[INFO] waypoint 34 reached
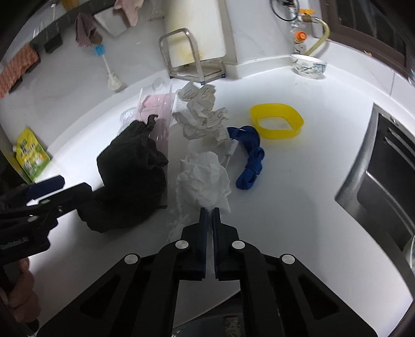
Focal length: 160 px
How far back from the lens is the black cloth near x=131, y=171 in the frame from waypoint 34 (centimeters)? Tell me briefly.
Roughly 13.6 cm.

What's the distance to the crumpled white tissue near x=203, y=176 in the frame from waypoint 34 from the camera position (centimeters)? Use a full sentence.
The camera is 13.3 cm from the crumpled white tissue near x=203, y=176 in the frame from waypoint 34.

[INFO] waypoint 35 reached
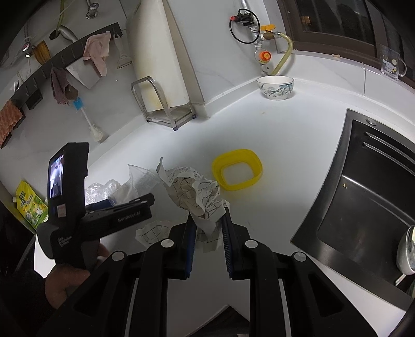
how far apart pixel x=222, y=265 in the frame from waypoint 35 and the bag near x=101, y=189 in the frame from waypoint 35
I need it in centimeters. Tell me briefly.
roughly 25.9 cm

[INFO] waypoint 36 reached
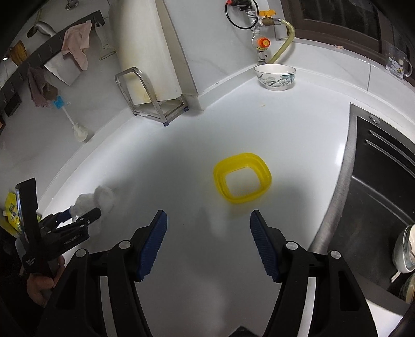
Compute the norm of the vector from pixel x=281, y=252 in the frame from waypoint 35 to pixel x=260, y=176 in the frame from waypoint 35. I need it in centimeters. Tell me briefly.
Estimated: 11.2 cm.

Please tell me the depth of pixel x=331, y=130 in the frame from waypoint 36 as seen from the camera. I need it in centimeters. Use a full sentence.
Pixel x=331, y=130 in the frame from waypoint 36 sits about 23.3 cm away.

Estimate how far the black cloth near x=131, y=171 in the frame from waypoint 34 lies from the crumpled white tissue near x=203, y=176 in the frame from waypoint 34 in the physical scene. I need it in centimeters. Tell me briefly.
Just about 6.7 cm.

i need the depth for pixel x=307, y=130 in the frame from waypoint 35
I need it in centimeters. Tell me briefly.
It's roughly 27.3 cm from the lens.

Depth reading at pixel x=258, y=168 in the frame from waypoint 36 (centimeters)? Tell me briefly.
Somewhere near 21.8 cm.

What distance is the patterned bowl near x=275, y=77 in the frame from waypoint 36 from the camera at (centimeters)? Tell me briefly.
The depth is 31.2 cm.

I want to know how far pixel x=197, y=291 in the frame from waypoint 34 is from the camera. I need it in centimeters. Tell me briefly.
Its depth is about 10.2 cm.

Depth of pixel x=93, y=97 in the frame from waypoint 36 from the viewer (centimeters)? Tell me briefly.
Estimated at 35.6 cm.

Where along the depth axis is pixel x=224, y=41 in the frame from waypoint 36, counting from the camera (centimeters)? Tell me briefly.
Depth: 31.6 cm.

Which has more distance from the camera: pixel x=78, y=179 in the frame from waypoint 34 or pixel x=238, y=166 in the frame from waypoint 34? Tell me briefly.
It would be pixel x=78, y=179 in the frame from waypoint 34.

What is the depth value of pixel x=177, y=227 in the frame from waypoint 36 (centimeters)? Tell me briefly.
I'd estimate 20.1 cm.

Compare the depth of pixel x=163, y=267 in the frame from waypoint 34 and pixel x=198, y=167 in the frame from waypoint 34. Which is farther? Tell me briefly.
It's pixel x=198, y=167 in the frame from waypoint 34.

